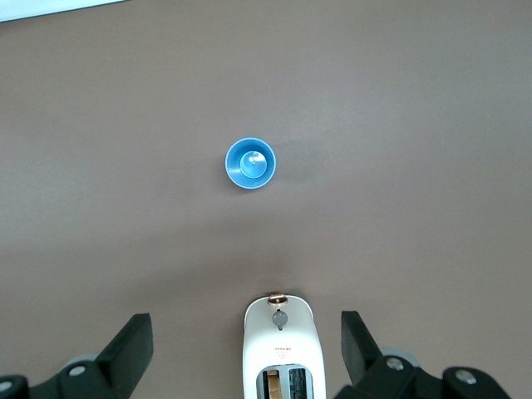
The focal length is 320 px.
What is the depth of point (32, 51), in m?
0.609
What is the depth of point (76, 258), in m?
0.651
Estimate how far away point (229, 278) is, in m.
0.650
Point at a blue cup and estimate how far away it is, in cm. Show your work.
Location: (250, 158)
Edge pixels: (232, 181), (268, 145)
Span in pixels = √((268 - 232)² + (181 - 145)²) = 51 px
Real span ≈ 9.1 cm
Distance = focal length · real span / span in pixels = 320 · 9.1 / 51 = 57.1 cm
